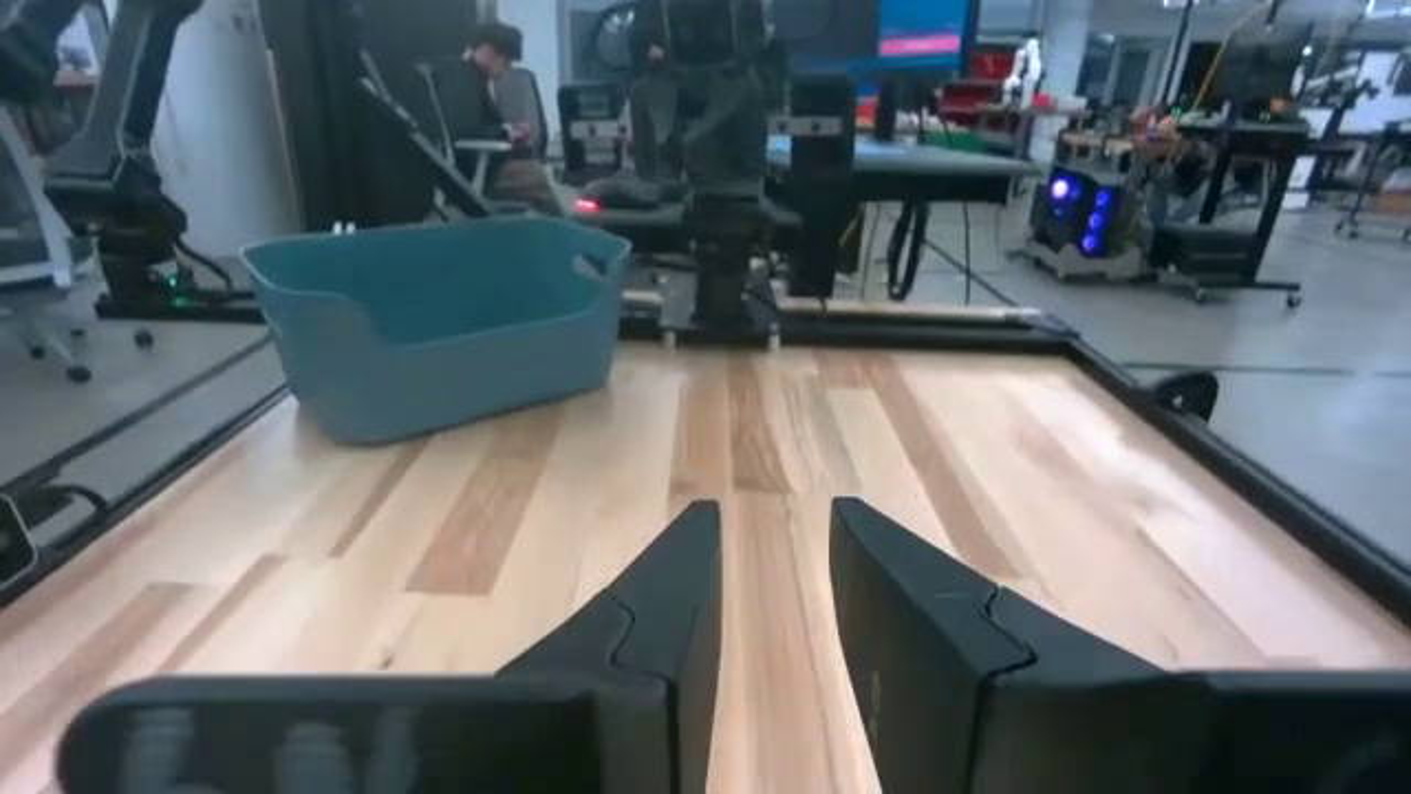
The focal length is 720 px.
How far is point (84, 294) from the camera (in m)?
2.85
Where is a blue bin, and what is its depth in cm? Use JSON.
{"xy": [389, 294], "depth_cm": 63.6}
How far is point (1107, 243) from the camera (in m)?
4.49
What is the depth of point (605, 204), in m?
1.06
